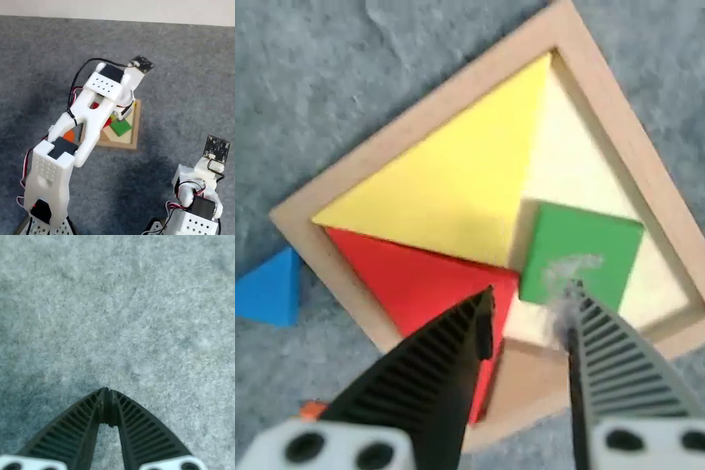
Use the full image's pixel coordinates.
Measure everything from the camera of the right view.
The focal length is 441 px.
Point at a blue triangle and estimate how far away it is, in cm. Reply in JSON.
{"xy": [264, 292], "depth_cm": 16.4}
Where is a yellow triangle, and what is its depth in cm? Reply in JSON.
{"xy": [456, 187], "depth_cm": 14.4}
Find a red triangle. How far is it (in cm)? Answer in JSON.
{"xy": [411, 279], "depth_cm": 15.7}
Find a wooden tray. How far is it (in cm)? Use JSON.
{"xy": [653, 187], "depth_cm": 14.0}
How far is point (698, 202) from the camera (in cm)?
14.8
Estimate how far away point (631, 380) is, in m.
0.087
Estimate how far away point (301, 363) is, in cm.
18.7
